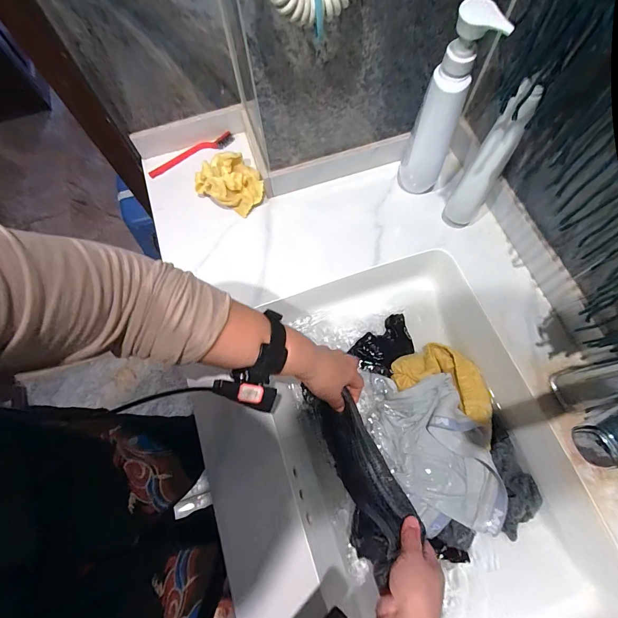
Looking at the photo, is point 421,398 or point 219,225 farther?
point 219,225

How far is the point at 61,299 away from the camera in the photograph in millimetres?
250

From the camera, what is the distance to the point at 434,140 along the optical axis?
1.632ft

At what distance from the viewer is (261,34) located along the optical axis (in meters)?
0.377

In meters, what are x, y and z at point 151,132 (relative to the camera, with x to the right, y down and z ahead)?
(-0.268, -0.302, 0.596)

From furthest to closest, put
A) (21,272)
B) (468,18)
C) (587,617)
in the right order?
(587,617)
(468,18)
(21,272)

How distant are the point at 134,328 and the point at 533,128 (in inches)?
21.49

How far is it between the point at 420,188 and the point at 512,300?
23.0cm

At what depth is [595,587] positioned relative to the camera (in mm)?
427

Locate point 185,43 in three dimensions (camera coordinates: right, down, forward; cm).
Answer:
(-18.2, -39.0, 51.3)

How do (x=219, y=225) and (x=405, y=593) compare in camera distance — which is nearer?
(x=405, y=593)

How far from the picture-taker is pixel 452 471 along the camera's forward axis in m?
0.488

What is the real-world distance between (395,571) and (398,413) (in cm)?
20.3

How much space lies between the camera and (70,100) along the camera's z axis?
0.505 meters

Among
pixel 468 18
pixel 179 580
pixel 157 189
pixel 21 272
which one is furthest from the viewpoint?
pixel 157 189

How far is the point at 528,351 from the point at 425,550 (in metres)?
0.297

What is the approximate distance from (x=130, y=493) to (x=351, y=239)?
43.9 centimetres

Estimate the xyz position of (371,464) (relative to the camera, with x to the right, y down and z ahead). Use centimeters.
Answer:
(8.7, 21.6, 48.7)

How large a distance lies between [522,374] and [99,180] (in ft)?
6.440

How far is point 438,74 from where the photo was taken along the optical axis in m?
0.438

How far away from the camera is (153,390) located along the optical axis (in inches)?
50.30

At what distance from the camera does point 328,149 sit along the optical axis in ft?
1.842

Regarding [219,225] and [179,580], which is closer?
[179,580]
